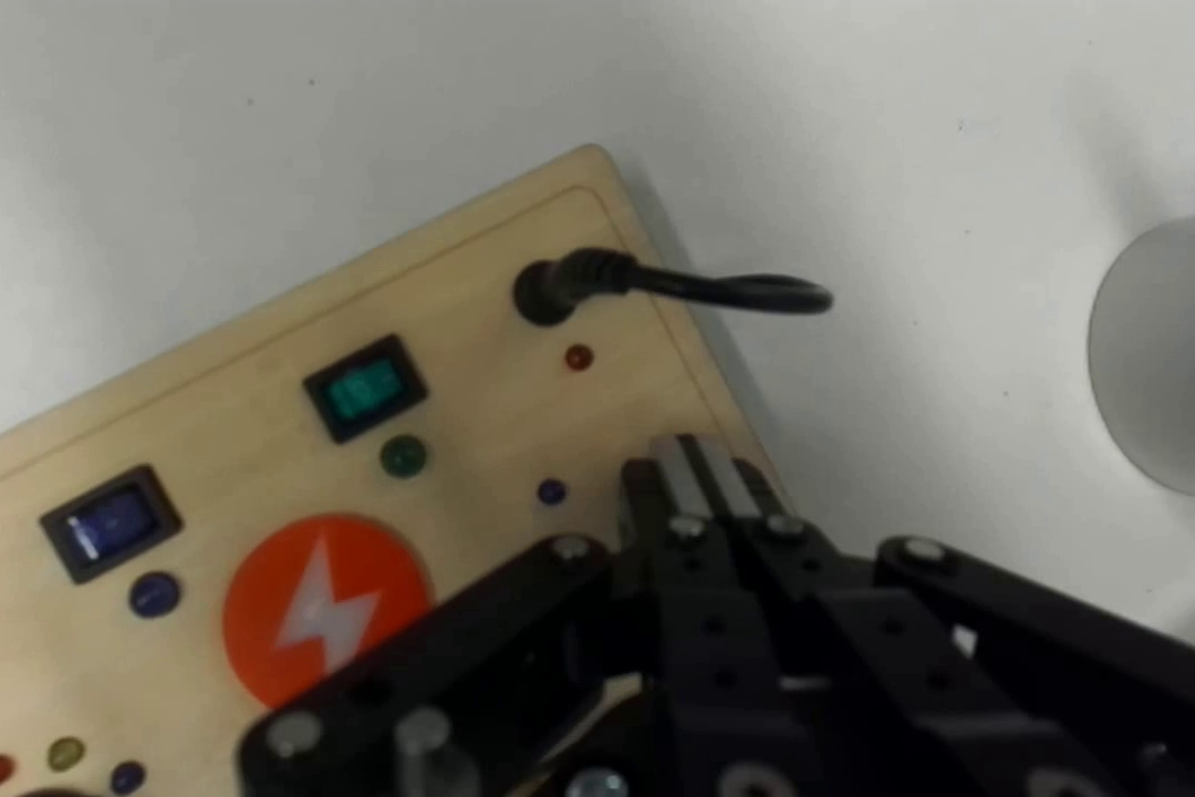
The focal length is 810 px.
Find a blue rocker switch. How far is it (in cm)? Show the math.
Location: (110, 525)
Edge pixels: (57, 553), (165, 494)
Apparent size = sqrt((165 - 57)^2 + (553 - 494)^2) = 123 px
Actual size ≈ 2.2 cm
Depth = focal length * actual size / apparent size = 810 * 2.2 / 123 = 14.5 cm
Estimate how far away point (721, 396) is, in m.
0.175
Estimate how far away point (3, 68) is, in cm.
18.0
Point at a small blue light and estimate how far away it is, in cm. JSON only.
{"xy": [550, 493], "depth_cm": 16.6}
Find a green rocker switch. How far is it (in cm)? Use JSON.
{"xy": [365, 389], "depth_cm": 16.1}
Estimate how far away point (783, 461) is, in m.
0.209
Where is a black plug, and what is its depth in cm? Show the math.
Location: (549, 290)
Edge pixels: (512, 289), (794, 276)
Apparent size = sqrt((794 - 512)^2 + (289 - 276)^2) = 282 px
Actual size ≈ 6.0 cm
Depth = focal length * actual size / apparent size = 810 * 6.0 / 282 = 17.2 cm
